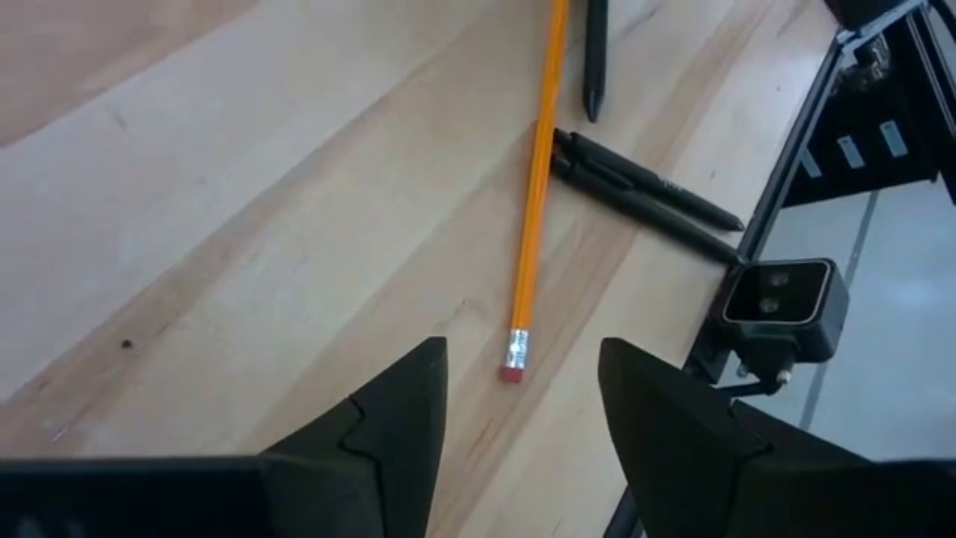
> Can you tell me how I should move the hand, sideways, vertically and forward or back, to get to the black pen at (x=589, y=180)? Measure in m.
0.038 m to the right, 0.021 m up, 0.123 m forward
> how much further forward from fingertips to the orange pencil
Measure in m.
0.068 m
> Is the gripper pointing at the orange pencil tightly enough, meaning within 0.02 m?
No
